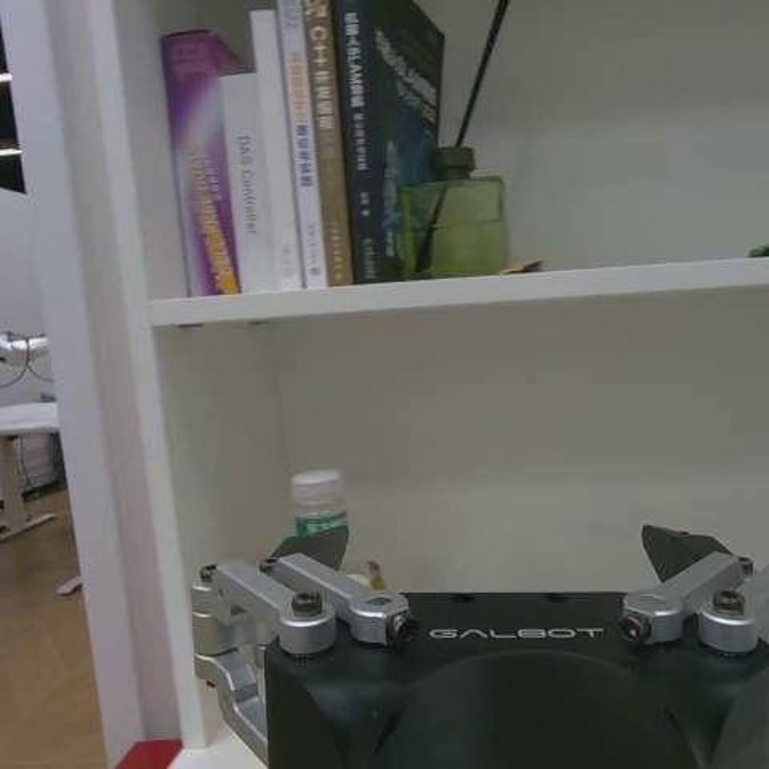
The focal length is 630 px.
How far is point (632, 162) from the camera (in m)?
0.641
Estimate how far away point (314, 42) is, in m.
0.466
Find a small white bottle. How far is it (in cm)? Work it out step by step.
Location: (318, 489)
Edge pixels: (294, 505), (345, 499)
Size in the image = sqrt((345 - 294)**2 + (505 - 499)**2) = 51 px
Physical size ~ 3.9 cm
Depth = focal length * physical size / size in the image = 630 * 3.9 / 51 = 48.2 cm
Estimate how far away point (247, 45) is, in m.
0.638
